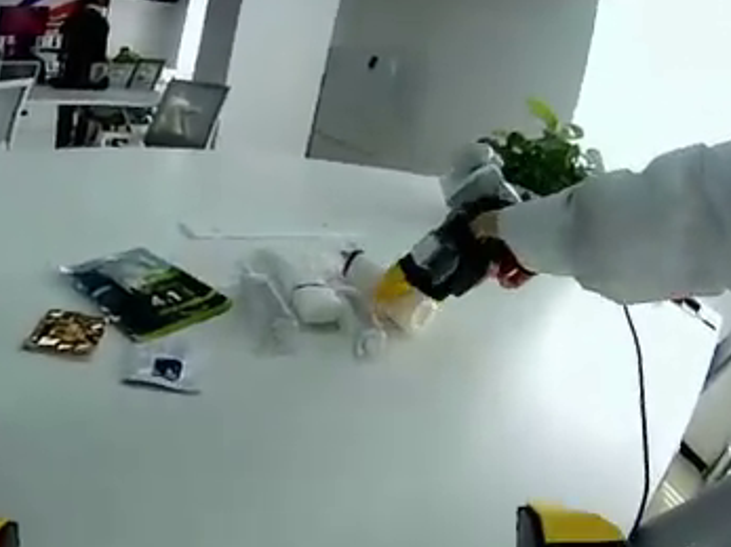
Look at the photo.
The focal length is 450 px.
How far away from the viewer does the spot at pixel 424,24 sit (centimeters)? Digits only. 312.9
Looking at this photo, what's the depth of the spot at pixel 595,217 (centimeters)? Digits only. 30.0
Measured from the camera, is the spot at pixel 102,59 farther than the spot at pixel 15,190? yes
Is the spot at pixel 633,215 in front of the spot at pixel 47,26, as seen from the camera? yes
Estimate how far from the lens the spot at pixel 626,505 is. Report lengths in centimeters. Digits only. 31.4
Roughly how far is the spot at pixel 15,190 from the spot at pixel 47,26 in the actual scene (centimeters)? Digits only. 426.7
